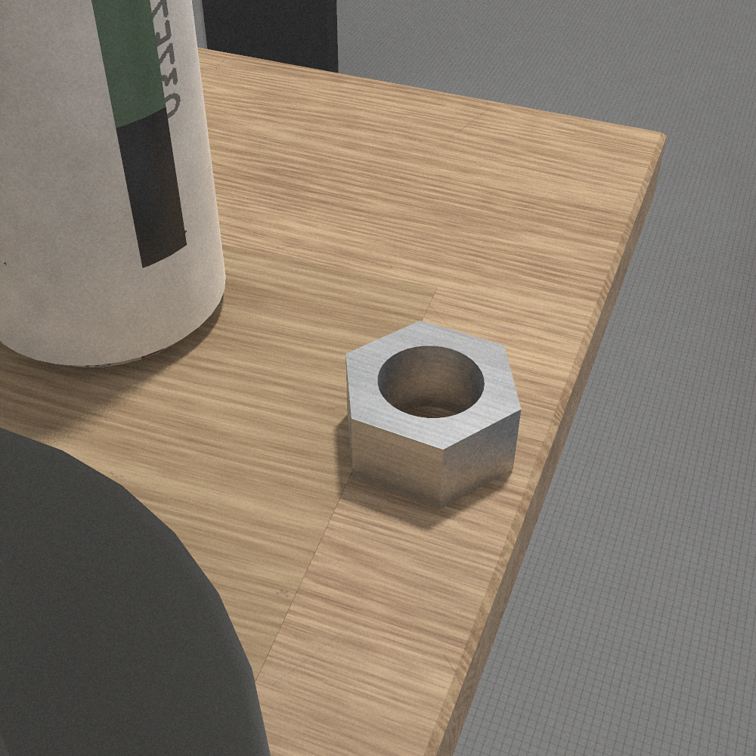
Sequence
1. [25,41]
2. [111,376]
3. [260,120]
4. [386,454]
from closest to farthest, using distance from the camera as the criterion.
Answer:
[25,41], [386,454], [111,376], [260,120]

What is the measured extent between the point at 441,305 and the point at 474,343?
0.153 ft

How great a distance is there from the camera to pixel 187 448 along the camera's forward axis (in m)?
0.248

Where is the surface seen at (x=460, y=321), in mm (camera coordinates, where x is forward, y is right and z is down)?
(285, 23, -16)

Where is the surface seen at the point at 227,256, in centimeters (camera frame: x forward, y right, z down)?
(30.7, -4.6, -3.7)

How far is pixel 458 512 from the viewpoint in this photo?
9.19 inches

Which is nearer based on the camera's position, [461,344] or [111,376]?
[461,344]

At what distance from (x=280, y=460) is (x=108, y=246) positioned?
0.214ft

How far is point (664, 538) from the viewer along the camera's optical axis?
4.670 ft

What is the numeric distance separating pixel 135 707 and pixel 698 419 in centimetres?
152.0

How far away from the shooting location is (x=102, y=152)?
22.4 centimetres

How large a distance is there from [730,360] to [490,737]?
2.683 ft

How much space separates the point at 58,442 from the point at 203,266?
5.8 cm

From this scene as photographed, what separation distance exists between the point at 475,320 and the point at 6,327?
12.6cm

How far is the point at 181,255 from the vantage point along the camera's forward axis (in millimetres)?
255

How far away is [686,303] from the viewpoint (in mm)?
1817

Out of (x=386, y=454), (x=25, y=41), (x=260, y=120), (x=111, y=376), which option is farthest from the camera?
(x=260, y=120)

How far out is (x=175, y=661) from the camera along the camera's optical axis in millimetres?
185

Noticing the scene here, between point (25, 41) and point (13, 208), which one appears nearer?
point (25, 41)

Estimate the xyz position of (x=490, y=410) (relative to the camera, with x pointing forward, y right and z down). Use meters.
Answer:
(0.229, 0.025, 0.007)

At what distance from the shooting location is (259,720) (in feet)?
0.568

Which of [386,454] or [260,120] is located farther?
[260,120]

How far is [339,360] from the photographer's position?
272mm
